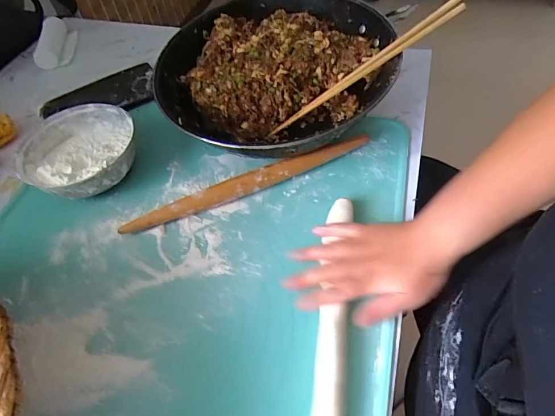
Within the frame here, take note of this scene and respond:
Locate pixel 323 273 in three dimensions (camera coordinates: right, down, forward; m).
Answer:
(0.046, 0.065, 0.379)

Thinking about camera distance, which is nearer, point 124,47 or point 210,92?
point 210,92

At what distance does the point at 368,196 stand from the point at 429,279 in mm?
146

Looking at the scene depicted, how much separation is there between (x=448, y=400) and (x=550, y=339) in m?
0.145

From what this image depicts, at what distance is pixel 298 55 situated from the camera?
516 millimetres

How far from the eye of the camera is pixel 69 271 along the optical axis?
0.430 meters

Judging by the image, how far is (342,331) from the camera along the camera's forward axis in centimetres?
34.7

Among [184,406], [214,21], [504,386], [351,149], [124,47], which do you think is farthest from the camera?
[124,47]

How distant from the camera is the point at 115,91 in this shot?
60.9 cm

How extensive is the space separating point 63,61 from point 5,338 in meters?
0.573

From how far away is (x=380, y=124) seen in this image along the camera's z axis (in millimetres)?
533

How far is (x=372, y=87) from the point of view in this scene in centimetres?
52.0

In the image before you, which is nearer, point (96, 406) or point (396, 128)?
point (96, 406)

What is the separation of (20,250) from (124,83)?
12.44 inches

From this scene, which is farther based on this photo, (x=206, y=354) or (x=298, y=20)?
(x=298, y=20)

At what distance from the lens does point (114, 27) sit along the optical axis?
75.4 centimetres

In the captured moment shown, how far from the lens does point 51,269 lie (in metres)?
0.431

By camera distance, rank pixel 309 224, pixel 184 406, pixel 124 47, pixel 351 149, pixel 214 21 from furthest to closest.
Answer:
pixel 124 47
pixel 214 21
pixel 351 149
pixel 309 224
pixel 184 406

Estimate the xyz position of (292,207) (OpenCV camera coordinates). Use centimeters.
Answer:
(1.8, 0.0, 46.2)

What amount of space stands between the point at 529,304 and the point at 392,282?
158 millimetres

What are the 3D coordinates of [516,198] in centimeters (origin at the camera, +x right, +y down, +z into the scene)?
(20.3, -0.8, 32.3)

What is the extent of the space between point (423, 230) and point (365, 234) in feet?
0.192

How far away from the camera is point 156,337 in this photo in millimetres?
378
